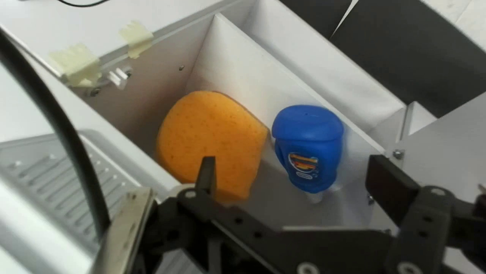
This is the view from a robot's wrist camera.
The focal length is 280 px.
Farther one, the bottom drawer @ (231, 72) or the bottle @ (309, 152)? Between the bottom drawer @ (231, 72) and the bottle @ (309, 152), the greater distance from the camera belongs to the bottom drawer.
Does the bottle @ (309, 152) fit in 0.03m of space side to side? No.
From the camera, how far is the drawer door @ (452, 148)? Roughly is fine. Looking through the camera, the drawer door @ (452, 148) is about 20cm away.
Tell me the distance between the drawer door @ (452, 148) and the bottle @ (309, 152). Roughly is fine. The Euclidean distance from the drawer door @ (452, 148) to the bottle @ (309, 152) measures 11cm.
